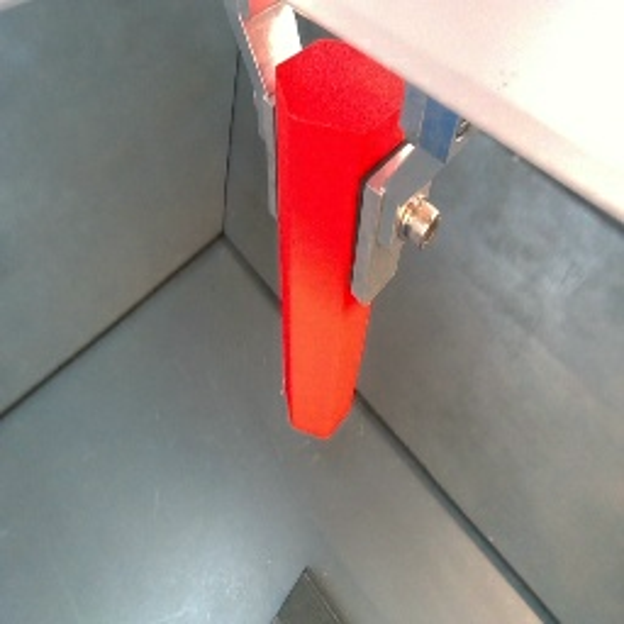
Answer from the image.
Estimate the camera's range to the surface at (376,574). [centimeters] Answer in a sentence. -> In camera coordinates, the surface at (376,574) has a depth of 30.1 cm.
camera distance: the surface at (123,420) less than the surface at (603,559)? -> no
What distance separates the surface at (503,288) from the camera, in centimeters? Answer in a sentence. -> From where the picture was taken, the surface at (503,288) is about 30.3 cm away.
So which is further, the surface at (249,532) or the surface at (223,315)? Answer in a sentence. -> In this photo, of the surface at (249,532) and the surface at (223,315), the more distant one is the surface at (223,315).
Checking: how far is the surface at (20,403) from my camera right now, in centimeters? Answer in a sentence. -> As far as I can tell, the surface at (20,403) is 33.5 cm from the camera.
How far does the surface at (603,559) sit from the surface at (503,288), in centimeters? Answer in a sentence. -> Taking depth into account, the surface at (503,288) and the surface at (603,559) are 16.2 cm apart.
